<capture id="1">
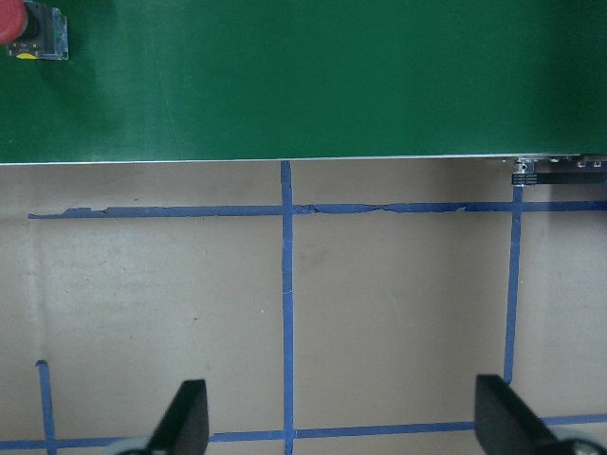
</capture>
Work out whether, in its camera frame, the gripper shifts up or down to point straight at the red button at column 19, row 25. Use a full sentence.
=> To aim directly at the red button at column 19, row 25, the end effector must shift, in its own camera frame, up.
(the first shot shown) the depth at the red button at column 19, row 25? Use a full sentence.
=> The depth of the red button at column 19, row 25 is 297 mm.
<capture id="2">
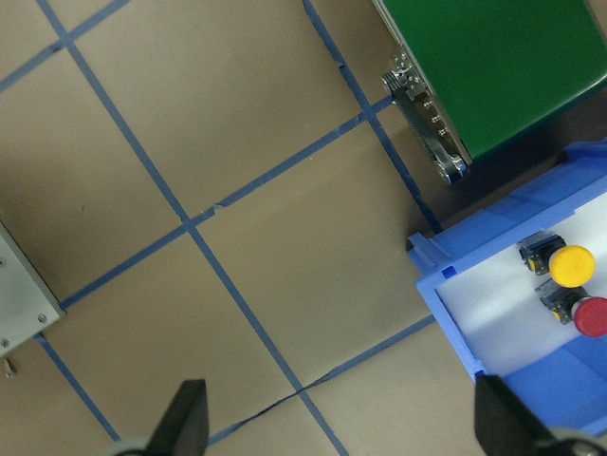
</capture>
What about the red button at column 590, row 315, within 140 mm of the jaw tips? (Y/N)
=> N
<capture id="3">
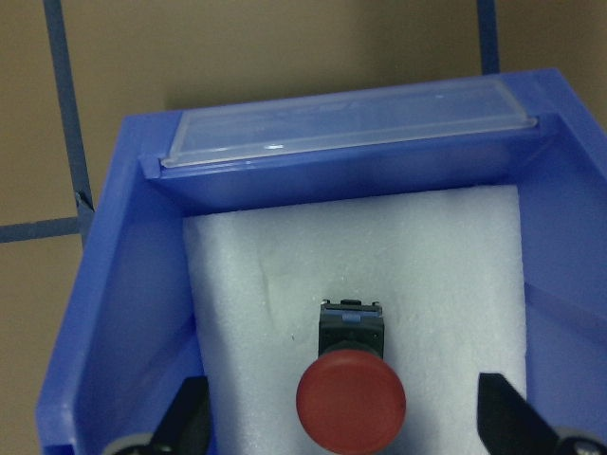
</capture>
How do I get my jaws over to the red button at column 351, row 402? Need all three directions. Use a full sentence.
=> The gripper-frame move from the fingertips to the red button at column 351, row 402 is 3 mm right, 2 mm down and 8 mm back.
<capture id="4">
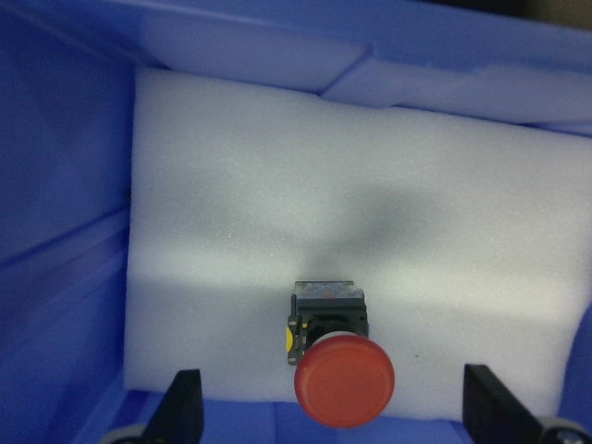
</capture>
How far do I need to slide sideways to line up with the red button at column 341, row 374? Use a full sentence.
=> The lateral offset of the red button at column 341, row 374 from the gripper fingertips is 5 mm right.
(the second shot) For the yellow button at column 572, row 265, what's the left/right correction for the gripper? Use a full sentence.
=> Compared with the fingertips, the yellow button at column 572, row 265 sits off to the side by 222 mm right.
